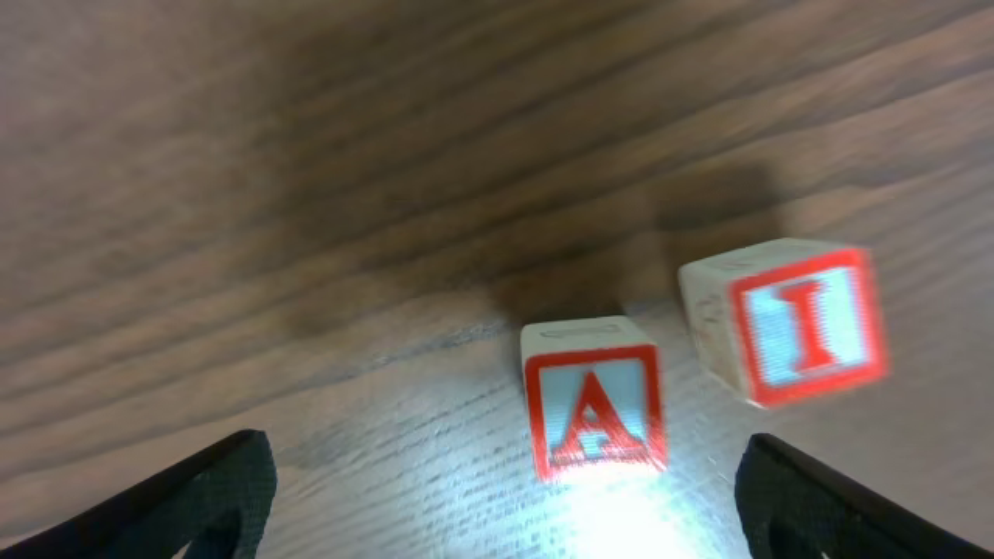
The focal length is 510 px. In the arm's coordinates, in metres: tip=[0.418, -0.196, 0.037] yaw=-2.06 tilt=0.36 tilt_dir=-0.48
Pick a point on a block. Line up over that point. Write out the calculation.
Block: pixel (595, 407)
Spot straight below the gripper: (498, 385)
Error right in the picture: about 0.021 m
Error up in the picture: about 0.005 m (measured parallel to the ground, though from here the point appears below the landing spot)
Picture right, in the arm's axes = (cos(yaw), sin(yaw)) = (cos(-2.06), sin(-2.06)) = (-0.470, -0.883)
Picture up, in the arm's axes = (-sin(yaw), cos(yaw)) = (0.883, -0.470)
Move = error right * picture right + error up * picture up = 0.021 * (-0.470, -0.883) + 0.005 * (0.883, -0.470) = (-0.005, -0.021) m
Target = tip + move = (0.418, -0.196) + (-0.005, -0.021) = (0.413, -0.217) m
Distance to move = sqrt((-0.005)^2 + (-0.021)^2) = 0.022 m
Lined up already (within 0.02 m)? 0.022 >= 0.02, so no
